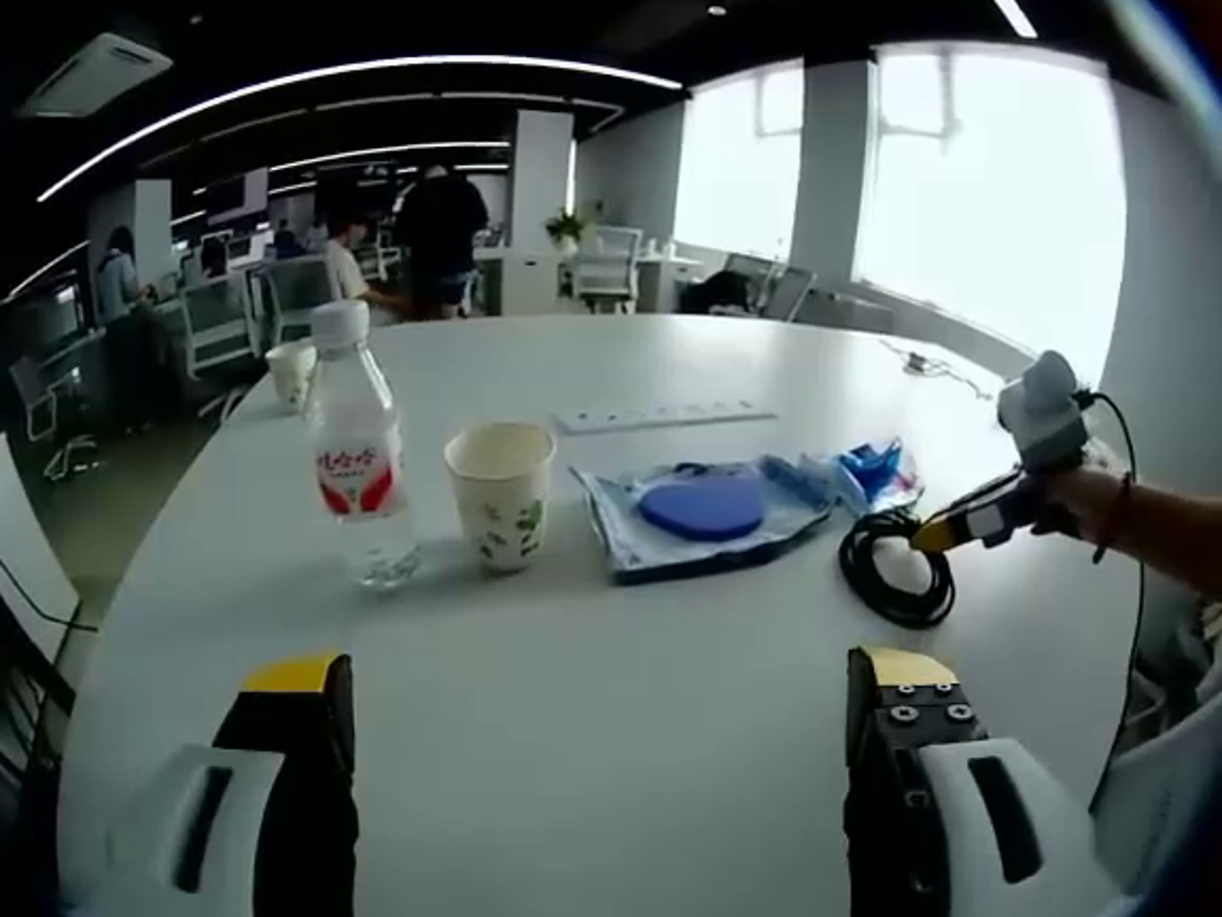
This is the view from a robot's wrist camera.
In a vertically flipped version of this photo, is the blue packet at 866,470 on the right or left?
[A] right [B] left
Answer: A
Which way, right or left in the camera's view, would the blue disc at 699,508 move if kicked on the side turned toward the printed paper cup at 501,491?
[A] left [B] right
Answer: B
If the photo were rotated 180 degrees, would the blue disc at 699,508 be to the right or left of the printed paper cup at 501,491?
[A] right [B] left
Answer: B
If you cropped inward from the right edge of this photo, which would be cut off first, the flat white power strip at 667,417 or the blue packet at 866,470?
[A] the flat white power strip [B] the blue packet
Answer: B
